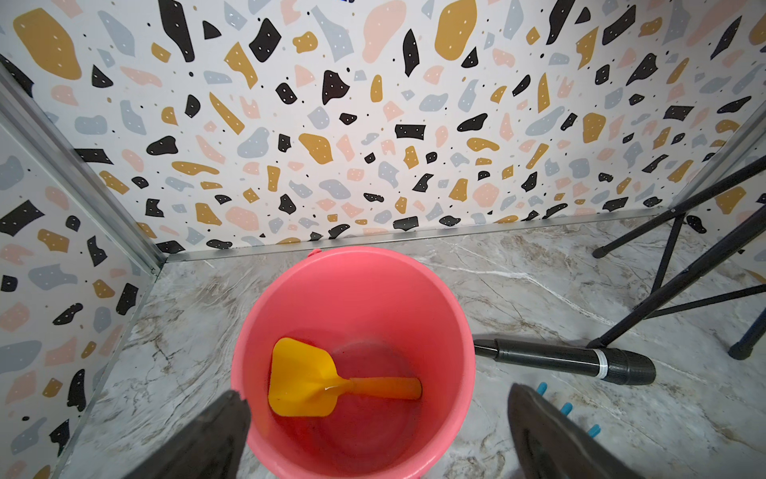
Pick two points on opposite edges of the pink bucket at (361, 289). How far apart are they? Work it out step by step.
Real size: about 20.3 cm
Edge pixels: (232, 362), (475, 362)
Apparent size = 475 - 232 = 243 px
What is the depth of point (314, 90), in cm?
39.1
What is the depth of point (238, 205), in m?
0.504
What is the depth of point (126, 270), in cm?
50.4
